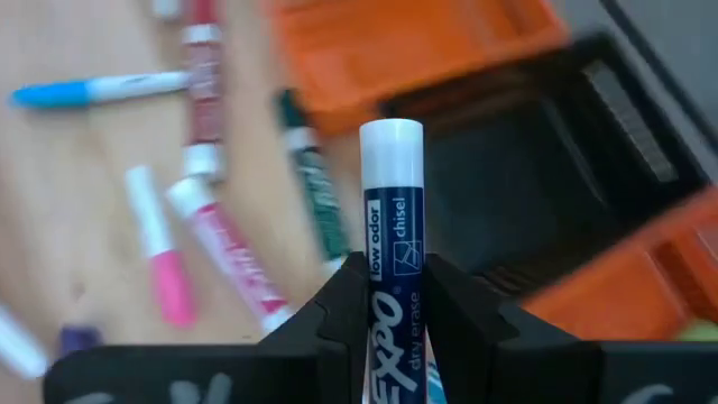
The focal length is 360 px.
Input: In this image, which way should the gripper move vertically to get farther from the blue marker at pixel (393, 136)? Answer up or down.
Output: down
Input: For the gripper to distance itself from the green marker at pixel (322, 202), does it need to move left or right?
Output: right
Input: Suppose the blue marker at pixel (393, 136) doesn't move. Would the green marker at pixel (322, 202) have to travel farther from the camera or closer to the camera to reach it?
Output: closer
